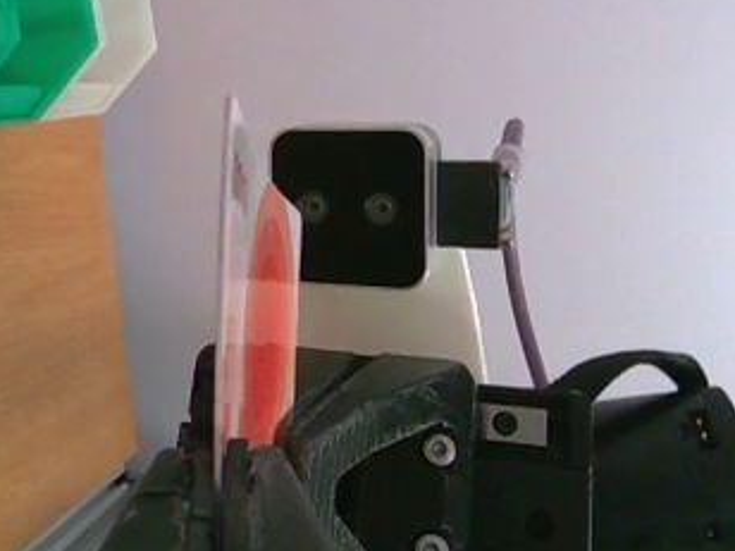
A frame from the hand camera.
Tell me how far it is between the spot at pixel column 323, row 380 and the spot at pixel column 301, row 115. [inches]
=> 22 inches
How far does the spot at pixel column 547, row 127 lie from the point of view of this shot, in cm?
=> 73 centimetres
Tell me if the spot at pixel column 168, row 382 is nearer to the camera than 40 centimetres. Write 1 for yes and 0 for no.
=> 0
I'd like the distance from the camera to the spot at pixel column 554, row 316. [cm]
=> 75 centimetres
